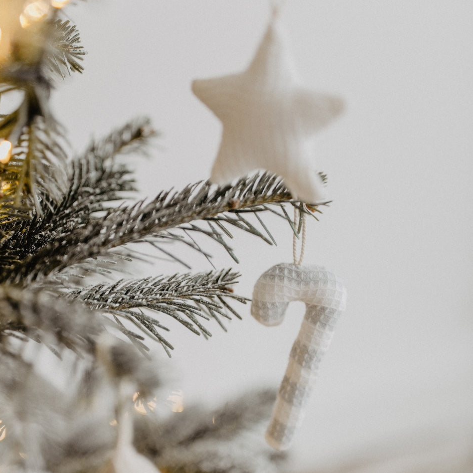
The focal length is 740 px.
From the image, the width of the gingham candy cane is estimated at 5 cm.
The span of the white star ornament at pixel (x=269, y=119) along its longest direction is 8 cm.
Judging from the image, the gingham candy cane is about 11 cm long.
